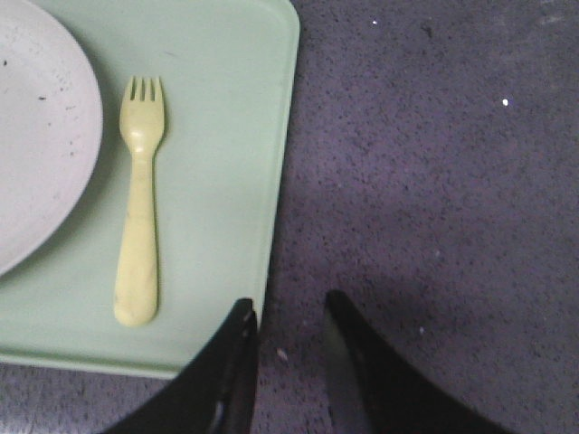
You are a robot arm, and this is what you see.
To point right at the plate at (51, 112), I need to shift 147 mm left and 29 mm up.
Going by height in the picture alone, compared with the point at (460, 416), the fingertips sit higher.
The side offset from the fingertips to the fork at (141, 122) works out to 94 mm left.
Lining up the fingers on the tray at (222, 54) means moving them 48 mm left and 61 mm up.
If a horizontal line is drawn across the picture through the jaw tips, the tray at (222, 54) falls above it.
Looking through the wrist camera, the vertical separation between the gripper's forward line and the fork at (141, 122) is 23 mm up.
